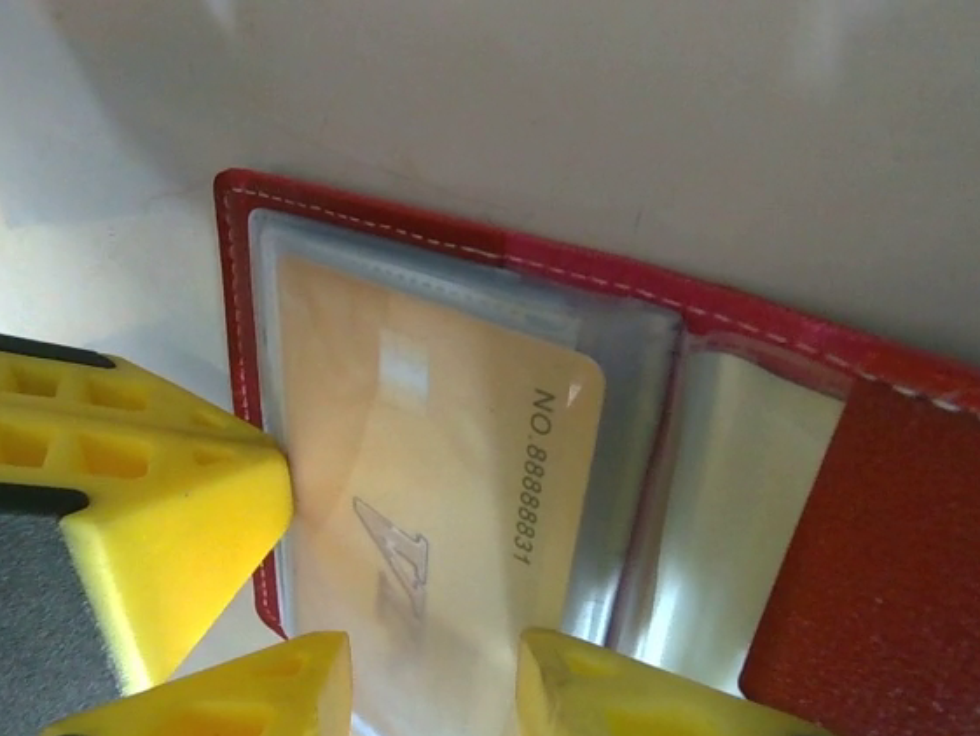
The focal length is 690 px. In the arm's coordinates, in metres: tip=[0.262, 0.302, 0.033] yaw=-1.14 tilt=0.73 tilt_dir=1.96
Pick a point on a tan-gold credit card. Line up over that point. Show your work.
Tan-gold credit card: at (430, 455)
Going straight down, the gripper lands at: (480, 628)
Error right in the picture ≈ -0.010 m
Error up in the picture ≈ 0.026 m
Picture right, in the arm's axes = (cos(yaw), sin(yaw)) = (cos(-1.14), sin(-1.14)) = (0.418, -0.909)
Picture up, in the arm's axes = (-sin(yaw), cos(yaw)) = (0.909, 0.418)
Move = error right × picture right + error up × picture up = -0.010 × (0.418, -0.909) + 0.026 × (0.909, 0.418) = (0.019, 0.020) m
Goal = tip + move = (0.262, 0.302) + (0.019, 0.020) = (0.281, 0.322) m
Length of the move = √(0.019² + 0.020²) = 0.028 m
Lined up before moving (within 0.02 m)? 0.028 ≥ 0.02, so no
